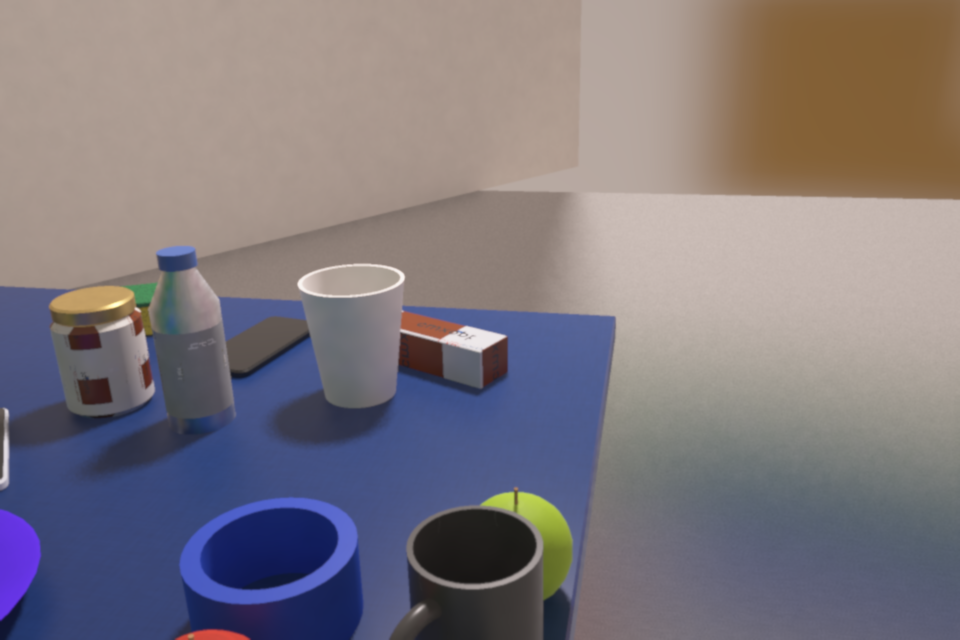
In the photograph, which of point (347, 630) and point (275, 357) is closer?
point (347, 630)

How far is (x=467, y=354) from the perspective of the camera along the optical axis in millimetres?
756

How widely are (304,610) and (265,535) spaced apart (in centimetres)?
8.6

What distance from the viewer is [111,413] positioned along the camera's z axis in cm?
71.7

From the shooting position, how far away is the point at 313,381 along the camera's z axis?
0.784 metres

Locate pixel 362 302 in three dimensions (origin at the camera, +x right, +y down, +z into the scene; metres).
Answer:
(-0.097, -0.014, 0.683)

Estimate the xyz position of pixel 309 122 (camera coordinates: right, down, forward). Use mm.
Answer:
(-840, -974, 4069)

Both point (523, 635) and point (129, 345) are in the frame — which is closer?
point (523, 635)

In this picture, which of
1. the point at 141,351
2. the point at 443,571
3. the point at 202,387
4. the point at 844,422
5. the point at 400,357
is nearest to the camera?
the point at 443,571

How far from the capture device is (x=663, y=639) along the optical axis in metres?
1.457

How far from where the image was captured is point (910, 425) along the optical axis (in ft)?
7.096

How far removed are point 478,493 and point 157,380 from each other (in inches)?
14.68

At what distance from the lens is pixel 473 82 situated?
4817 millimetres

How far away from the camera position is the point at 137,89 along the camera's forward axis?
11.244ft

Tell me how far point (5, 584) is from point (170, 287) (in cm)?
24.9

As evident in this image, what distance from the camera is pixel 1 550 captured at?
20.63 inches

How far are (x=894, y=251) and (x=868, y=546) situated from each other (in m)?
2.339
